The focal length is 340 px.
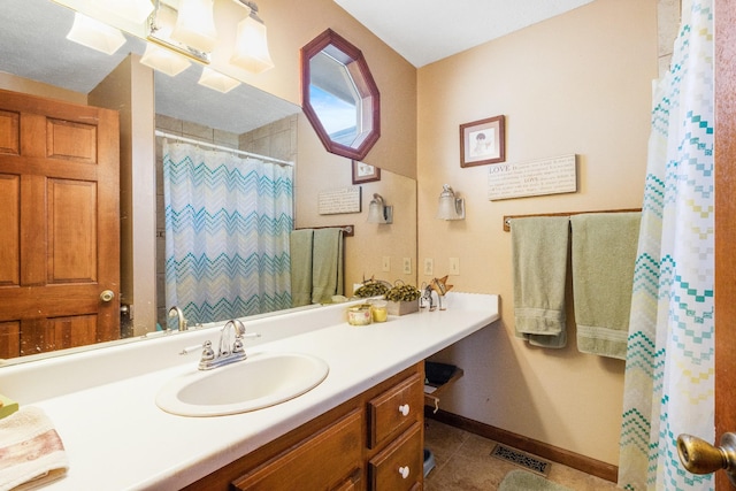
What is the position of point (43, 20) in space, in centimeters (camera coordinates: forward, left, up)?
(90, 86, 60)

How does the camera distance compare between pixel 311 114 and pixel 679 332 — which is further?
pixel 311 114

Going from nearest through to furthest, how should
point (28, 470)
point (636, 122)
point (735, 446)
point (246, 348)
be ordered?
point (735, 446)
point (28, 470)
point (246, 348)
point (636, 122)

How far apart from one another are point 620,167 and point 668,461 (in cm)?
135

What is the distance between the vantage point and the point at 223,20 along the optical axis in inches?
48.4

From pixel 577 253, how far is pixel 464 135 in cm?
91

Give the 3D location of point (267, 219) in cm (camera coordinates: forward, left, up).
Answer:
(141, 42, 11)

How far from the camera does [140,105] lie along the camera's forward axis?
104cm

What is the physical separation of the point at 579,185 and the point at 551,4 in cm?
89

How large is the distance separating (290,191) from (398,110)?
3.20 feet

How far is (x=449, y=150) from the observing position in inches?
81.8

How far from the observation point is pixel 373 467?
1.01 meters

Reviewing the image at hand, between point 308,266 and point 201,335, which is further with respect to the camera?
point 308,266

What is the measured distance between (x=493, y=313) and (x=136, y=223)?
168cm

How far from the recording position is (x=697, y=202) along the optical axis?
61 cm

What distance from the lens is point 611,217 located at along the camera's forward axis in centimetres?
151

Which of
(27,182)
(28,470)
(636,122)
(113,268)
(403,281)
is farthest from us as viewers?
(403,281)

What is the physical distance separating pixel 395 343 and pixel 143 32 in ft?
4.37

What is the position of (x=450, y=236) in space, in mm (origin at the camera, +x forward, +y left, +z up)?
(2070, -503, 56)

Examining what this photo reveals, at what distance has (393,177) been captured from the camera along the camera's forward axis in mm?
2047

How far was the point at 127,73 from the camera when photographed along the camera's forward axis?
102cm

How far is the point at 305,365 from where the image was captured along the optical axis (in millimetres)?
1078

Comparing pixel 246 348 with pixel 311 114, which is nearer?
pixel 246 348
